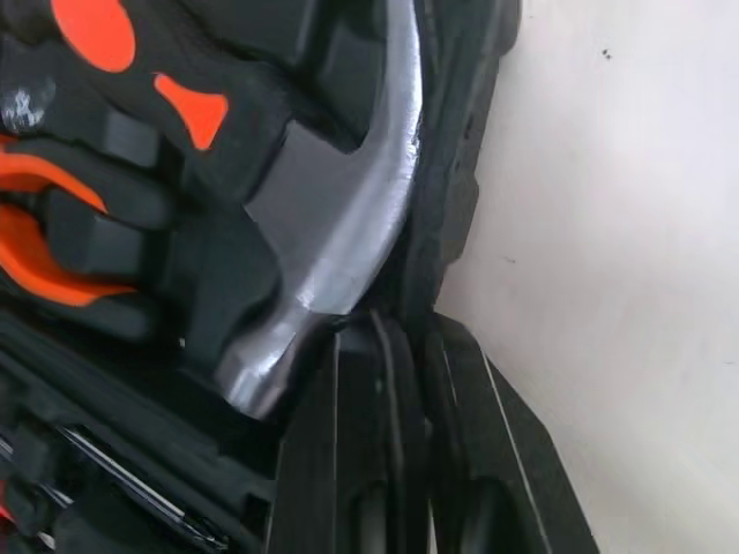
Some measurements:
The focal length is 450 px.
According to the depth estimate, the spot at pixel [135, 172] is 116 mm from the camera.
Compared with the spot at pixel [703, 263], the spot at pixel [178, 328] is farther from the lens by 35 mm.
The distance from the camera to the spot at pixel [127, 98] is 106 mm.
